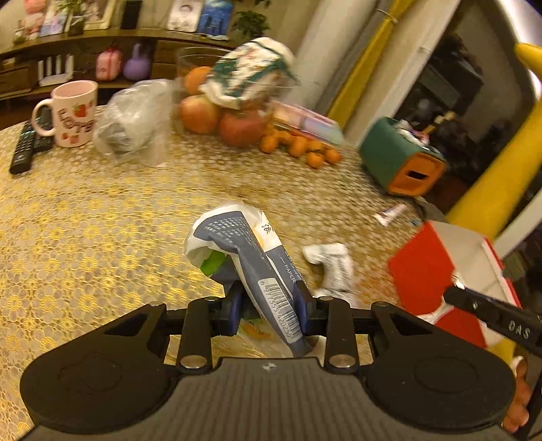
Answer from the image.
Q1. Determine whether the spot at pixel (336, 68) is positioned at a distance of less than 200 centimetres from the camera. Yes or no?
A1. Yes

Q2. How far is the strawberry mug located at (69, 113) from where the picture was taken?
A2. 27.2 centimetres

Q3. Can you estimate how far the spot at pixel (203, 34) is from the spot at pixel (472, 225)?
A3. 174.2 centimetres

